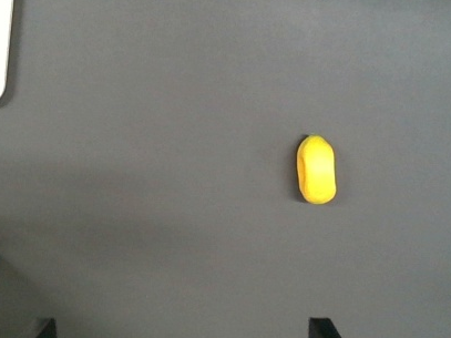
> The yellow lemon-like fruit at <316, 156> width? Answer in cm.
I'd estimate 4.3cm.
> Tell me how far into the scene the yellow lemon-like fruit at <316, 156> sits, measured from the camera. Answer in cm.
About 50.6cm.
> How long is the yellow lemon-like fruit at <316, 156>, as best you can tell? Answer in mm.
It's about 82mm long.
